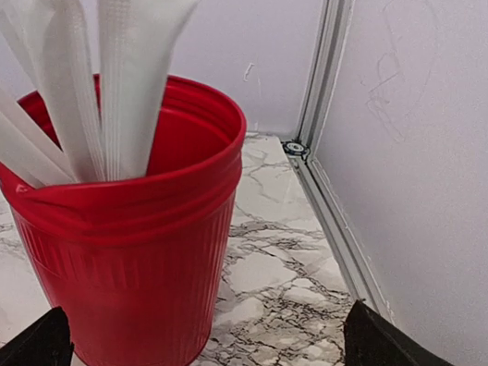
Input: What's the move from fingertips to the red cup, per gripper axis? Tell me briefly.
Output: Head 2.6 cm left, 2.1 cm up and 1.4 cm forward.
